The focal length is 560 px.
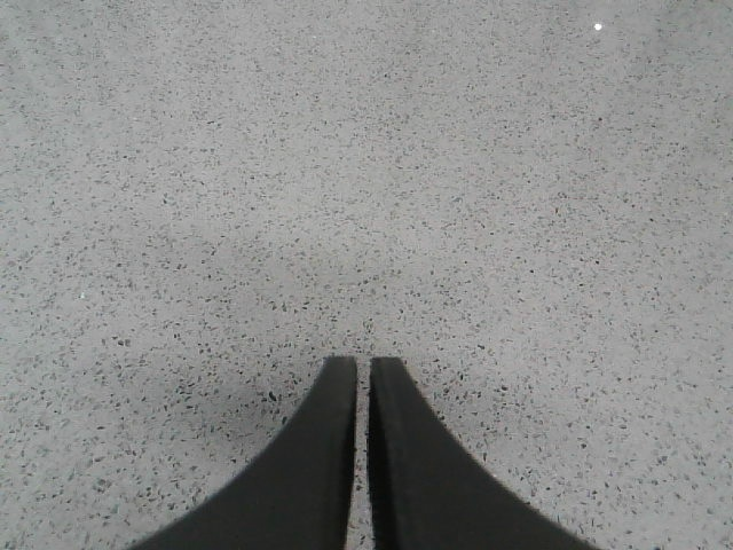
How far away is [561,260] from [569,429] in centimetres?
10.1

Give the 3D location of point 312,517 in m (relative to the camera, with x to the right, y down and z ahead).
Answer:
(-0.006, 0.028, 0.062)

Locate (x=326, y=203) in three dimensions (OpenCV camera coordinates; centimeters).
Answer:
(-2.3, -3.7, 35.4)

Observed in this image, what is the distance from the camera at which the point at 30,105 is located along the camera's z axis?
0.388m

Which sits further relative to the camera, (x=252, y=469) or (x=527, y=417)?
(x=527, y=417)

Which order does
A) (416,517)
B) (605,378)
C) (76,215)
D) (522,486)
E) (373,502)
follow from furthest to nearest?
(76,215), (605,378), (522,486), (373,502), (416,517)

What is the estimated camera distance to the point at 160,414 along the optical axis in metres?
0.281

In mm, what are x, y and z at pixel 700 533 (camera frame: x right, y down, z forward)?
(156, 126, 262)

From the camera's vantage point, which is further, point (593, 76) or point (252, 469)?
point (593, 76)

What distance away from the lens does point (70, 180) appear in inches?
14.00

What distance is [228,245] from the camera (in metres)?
0.335

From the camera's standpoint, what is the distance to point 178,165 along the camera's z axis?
1.199 ft

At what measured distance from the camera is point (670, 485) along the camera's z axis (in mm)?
273

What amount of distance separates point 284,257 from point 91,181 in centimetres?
13.5

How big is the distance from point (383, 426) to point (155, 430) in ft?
0.730

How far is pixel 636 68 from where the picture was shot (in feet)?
1.424

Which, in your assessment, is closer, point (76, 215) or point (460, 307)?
point (460, 307)

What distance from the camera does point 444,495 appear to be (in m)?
0.068

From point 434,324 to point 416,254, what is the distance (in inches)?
1.84

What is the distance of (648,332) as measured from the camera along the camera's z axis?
1.038 feet

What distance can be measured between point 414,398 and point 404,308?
0.729ft

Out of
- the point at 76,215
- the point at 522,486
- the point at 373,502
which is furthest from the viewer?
the point at 76,215

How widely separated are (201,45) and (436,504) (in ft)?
1.413
